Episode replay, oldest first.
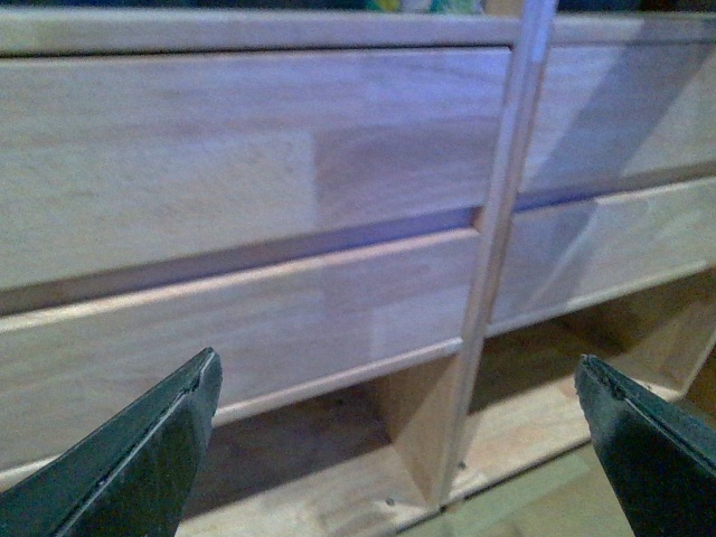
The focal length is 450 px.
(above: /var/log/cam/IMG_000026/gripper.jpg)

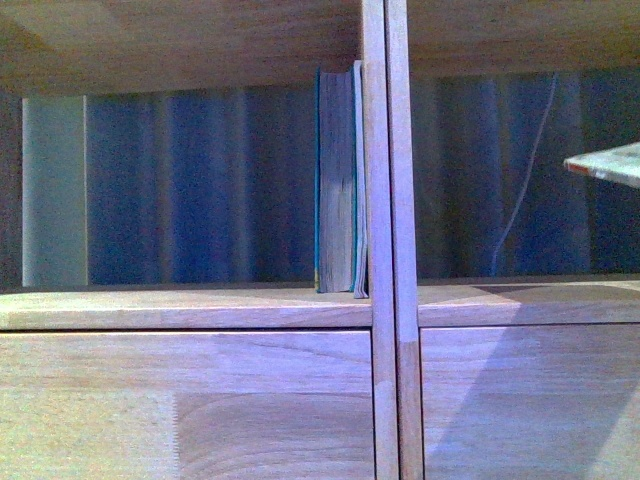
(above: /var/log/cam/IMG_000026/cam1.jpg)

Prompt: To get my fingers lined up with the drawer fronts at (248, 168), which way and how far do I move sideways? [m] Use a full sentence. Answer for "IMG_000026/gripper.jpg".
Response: The left/right displacement of the drawer fronts at (248, 168) relative to the tool tip is 0.084 m to the left.

